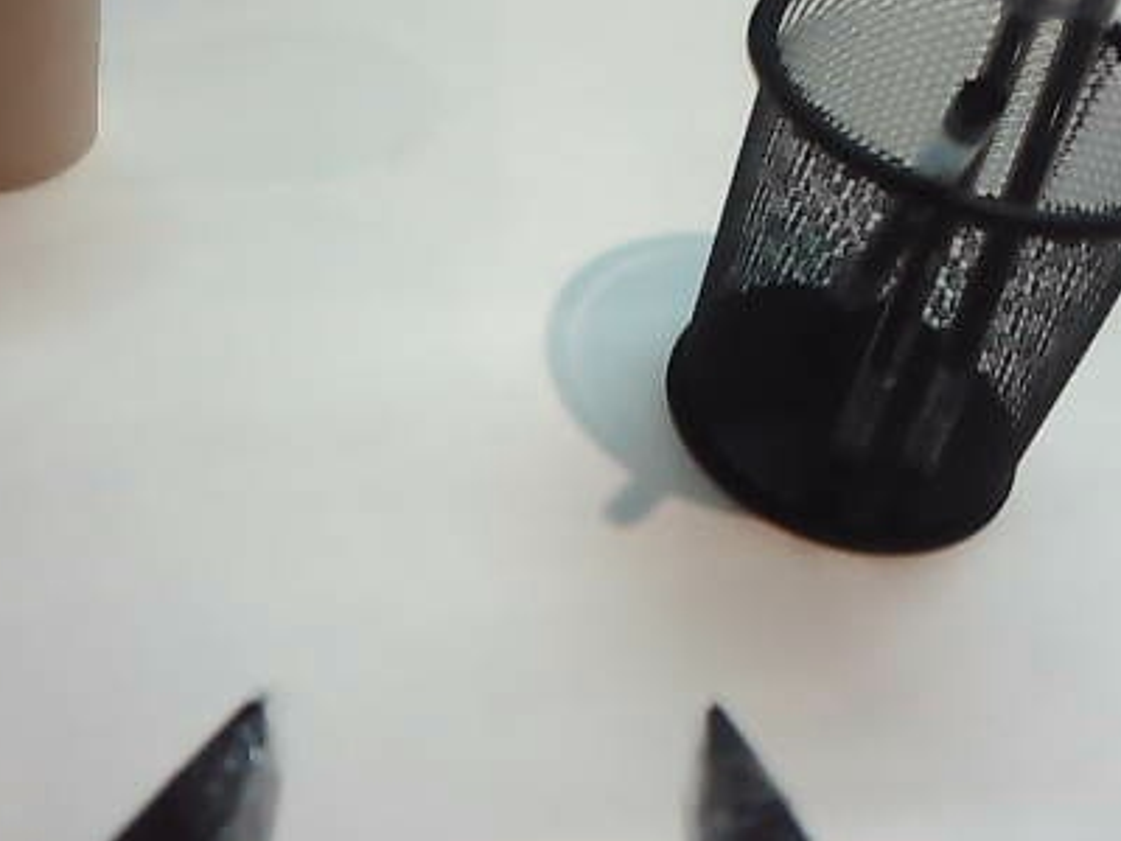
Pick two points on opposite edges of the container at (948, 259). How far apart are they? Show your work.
Actual size ≈ 7.5 cm
Edges: (723, 211), (1109, 306)
Apparent size = √((1109 − 723)² + (306 − 211)²) = 398 px
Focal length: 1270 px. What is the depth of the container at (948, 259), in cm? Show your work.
Depth = focal length × actual size ÷ apparent size = 1270 × 7.5 ÷ 398 = 23.9 cm
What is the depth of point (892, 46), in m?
0.28
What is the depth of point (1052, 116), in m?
0.26
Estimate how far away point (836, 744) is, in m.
0.24
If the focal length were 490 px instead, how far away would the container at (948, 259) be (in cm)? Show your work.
Depth = focal length × actual size ÷ apparent size = 490 × 7.5 ÷ 398 = 9.2 cm
